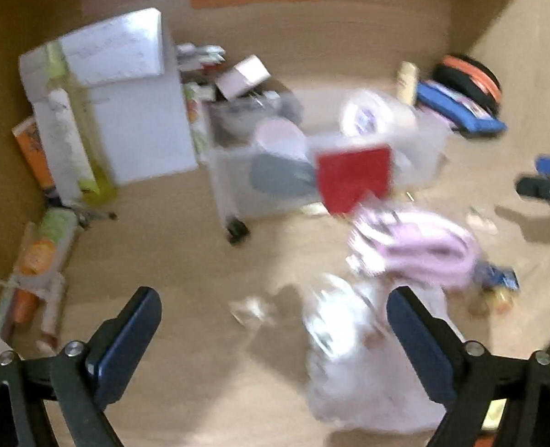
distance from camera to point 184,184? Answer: 33.7 cm
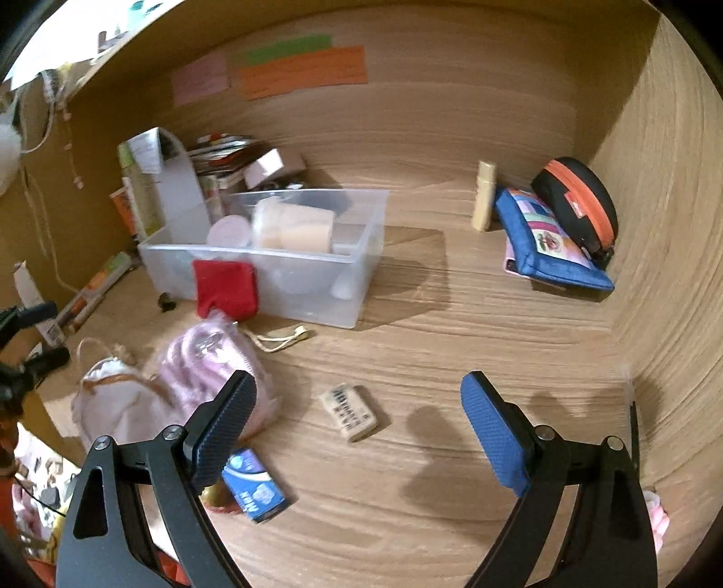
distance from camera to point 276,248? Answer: 21.3 cm
